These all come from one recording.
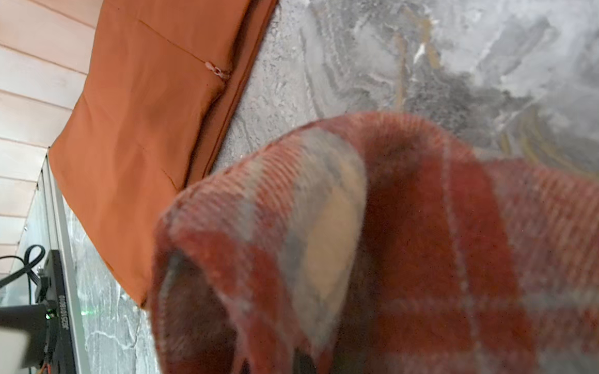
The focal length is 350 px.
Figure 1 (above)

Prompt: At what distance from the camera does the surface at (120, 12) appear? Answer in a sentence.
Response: The z-distance from the camera to the surface at (120, 12) is 36.5 cm.

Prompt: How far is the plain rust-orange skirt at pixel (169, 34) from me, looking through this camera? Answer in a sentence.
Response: The z-distance from the camera to the plain rust-orange skirt at pixel (169, 34) is 27.0 cm.

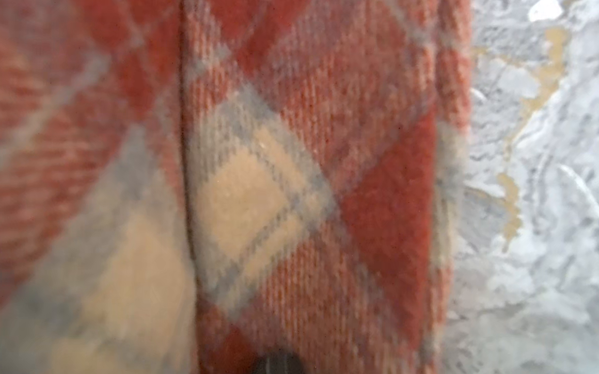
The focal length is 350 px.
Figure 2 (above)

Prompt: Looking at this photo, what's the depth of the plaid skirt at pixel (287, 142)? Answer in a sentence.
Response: The depth at the plaid skirt at pixel (287, 142) is 8.6 cm.

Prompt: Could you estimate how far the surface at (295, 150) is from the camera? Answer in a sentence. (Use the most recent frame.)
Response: The camera sees the surface at (295, 150) at a depth of 8.6 cm.

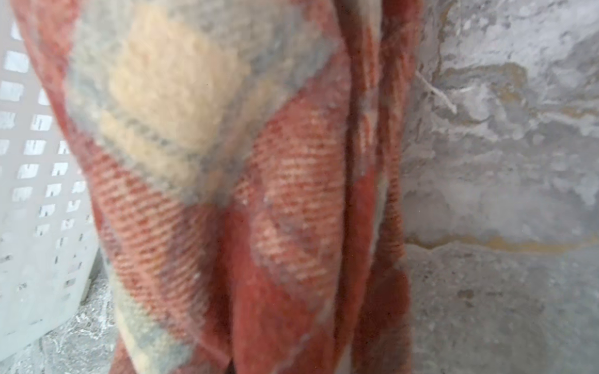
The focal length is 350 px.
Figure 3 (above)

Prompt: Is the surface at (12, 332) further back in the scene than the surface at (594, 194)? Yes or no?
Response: Yes.

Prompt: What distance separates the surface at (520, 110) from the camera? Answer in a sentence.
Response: The photo places the surface at (520, 110) at a depth of 10.4 cm.

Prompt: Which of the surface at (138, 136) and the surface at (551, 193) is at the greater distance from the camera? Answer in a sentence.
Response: Ranking the surface at (138, 136) and the surface at (551, 193) by depth, the farther comes out as the surface at (551, 193).

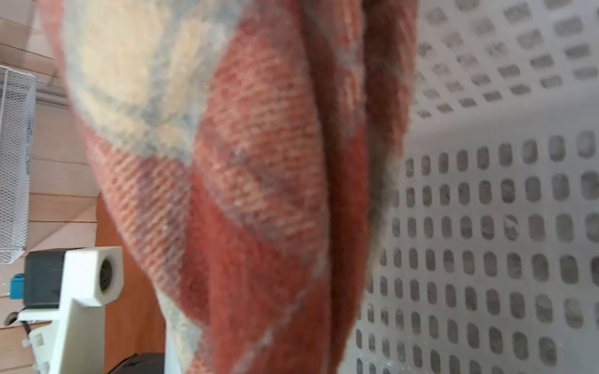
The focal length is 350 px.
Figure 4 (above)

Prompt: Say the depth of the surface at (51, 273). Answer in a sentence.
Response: The depth at the surface at (51, 273) is 20.1 cm.

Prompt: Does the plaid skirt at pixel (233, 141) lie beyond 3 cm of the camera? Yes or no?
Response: Yes.

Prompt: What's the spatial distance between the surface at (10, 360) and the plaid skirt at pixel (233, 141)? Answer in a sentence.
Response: The estimated distance from the plaid skirt at pixel (233, 141) to the surface at (10, 360) is 77.7 cm.

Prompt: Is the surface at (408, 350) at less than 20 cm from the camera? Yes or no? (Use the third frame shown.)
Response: Yes.

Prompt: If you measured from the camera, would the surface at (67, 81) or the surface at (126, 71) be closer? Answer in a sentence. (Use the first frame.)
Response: The nearer to the camera, of the surface at (67, 81) and the surface at (126, 71), is the surface at (126, 71).

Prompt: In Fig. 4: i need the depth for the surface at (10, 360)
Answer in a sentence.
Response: The estimated depth of the surface at (10, 360) from the camera is 58.3 cm.

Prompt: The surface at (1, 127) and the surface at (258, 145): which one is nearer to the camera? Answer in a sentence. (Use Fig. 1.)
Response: Checking the surface at (1, 127) against the surface at (258, 145), the one with less depth is the surface at (258, 145).

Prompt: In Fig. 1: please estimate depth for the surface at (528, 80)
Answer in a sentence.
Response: Seen from the camera, the surface at (528, 80) lies at a depth of 11.0 cm.

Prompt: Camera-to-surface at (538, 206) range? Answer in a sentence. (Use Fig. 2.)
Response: The camera is separated from the surface at (538, 206) by 8.2 cm.

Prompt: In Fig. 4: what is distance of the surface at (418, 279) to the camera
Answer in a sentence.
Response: Relative to the camera, the surface at (418, 279) sits at a depth of 20.5 cm.

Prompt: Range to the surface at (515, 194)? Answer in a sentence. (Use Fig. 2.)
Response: In camera coordinates, the surface at (515, 194) has a depth of 8.4 cm.

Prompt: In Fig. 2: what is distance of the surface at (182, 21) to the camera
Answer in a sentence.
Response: From the lens, the surface at (182, 21) is about 8.9 cm away.

